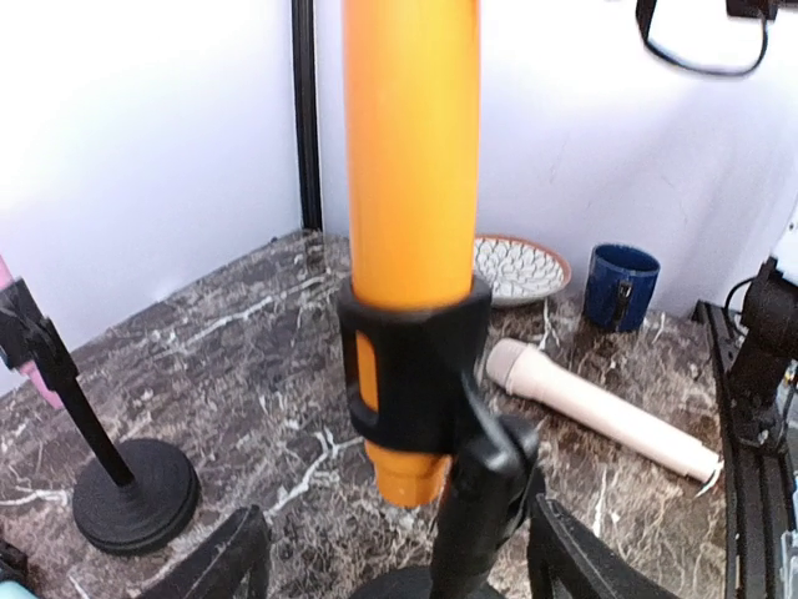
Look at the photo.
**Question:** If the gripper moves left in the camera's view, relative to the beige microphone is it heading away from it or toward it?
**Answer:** away from it

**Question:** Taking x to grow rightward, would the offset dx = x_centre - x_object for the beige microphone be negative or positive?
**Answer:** negative

